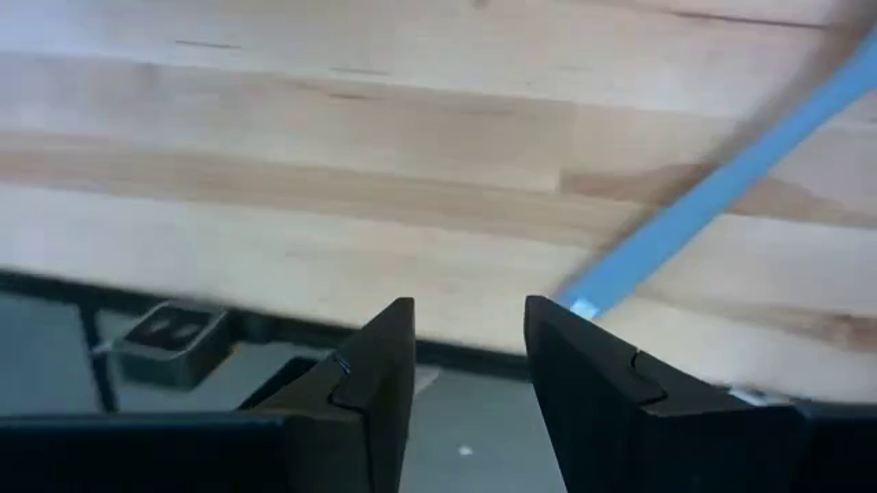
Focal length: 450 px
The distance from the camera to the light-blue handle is 23.2 cm.
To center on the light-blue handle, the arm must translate right.
